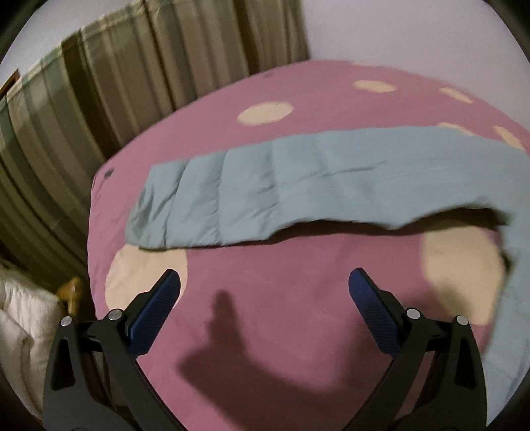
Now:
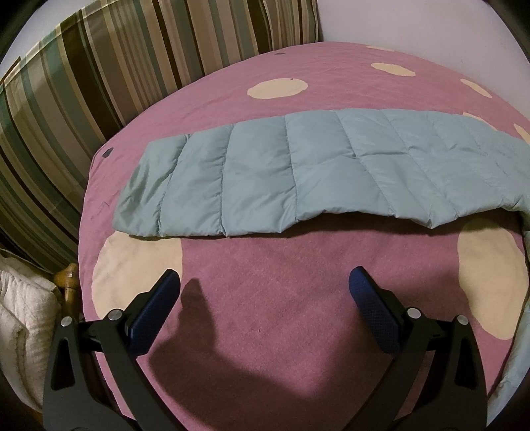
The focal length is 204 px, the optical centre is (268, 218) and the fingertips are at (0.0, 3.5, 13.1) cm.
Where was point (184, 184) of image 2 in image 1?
[186, 203]
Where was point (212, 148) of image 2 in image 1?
[209, 172]
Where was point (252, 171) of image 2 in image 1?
[243, 191]
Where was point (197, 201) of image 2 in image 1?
[197, 217]
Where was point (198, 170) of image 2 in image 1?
[197, 191]
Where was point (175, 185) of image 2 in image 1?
[178, 205]
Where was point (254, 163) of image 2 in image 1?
[244, 184]
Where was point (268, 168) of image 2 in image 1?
[256, 188]
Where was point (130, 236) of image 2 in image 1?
[140, 249]
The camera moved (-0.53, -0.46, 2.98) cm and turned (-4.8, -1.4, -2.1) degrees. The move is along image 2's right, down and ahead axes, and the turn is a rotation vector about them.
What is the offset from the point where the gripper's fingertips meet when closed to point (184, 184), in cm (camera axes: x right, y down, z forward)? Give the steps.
Match in image 1: (186, 203)
Lens distortion: small
Without the rotation = (186, 203) rotated by (4.8, 1.4, 2.1) degrees = (192, 183)
Parallax in x = 192 - 184 = 8 px, too small to triangulate
Estimated depth ≈ 14.6 cm
Right of the camera ≈ -6.5 cm
Down from the camera ≈ -2.6 cm
Offset = (right, down, depth) - fingertips = (-6.5, -2.6, 14.6) - (0.0, 3.5, 13.1) = (-6.5, -6.1, 1.5) cm
Between the fingers? no
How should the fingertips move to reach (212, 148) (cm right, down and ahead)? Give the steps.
Match in image 1: (209, 172)
Lens distortion: small
Without the rotation = (209, 172) rotated by (4.8, 1.4, 2.1) degrees = (215, 152)
Parallax in y = 152 - 148 = 4 px, too small to triangulate
Estimated depth ≈ 16.3 cm
Right of the camera ≈ -4.8 cm
Down from the camera ≈ -6.0 cm
Offset = (right, down, depth) - fingertips = (-4.8, -6.0, 16.3) - (0.0, 3.5, 13.1) = (-4.8, -9.5, 3.2) cm
Between the fingers? no
